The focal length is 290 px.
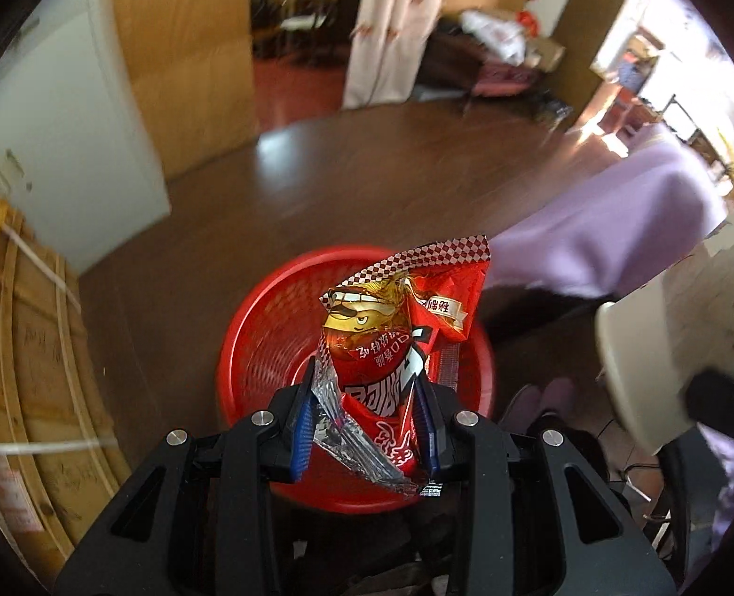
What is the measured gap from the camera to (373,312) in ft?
0.392

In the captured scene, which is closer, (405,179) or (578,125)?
(405,179)

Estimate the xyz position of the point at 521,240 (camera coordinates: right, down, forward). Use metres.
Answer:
(0.112, -0.041, 0.185)

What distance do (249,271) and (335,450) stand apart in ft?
2.675

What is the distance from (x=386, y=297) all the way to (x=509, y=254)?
0.120m

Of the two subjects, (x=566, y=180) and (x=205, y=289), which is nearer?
(x=205, y=289)

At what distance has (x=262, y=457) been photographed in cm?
6.5

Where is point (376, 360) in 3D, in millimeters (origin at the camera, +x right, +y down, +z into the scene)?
(4, 24, 110)

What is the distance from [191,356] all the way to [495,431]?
812mm

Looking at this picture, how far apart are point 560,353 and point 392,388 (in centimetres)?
95.3

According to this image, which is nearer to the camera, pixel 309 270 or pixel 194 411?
pixel 309 270

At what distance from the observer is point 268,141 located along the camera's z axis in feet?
3.800

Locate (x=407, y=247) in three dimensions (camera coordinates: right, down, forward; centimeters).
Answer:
(13.7, -17.1, 95.2)

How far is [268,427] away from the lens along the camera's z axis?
0.237 ft

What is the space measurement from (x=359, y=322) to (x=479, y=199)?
118.2 cm

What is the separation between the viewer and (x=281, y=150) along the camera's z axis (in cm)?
112.9

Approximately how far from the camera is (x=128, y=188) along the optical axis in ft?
2.132

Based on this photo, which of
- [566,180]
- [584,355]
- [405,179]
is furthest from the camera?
[566,180]

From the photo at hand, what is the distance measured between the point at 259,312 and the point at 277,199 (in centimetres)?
90.5

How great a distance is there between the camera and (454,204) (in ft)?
3.531

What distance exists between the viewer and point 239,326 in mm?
171

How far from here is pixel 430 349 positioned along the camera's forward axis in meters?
0.106

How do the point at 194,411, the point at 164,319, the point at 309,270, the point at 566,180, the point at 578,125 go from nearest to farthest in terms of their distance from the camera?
the point at 309,270
the point at 194,411
the point at 164,319
the point at 566,180
the point at 578,125
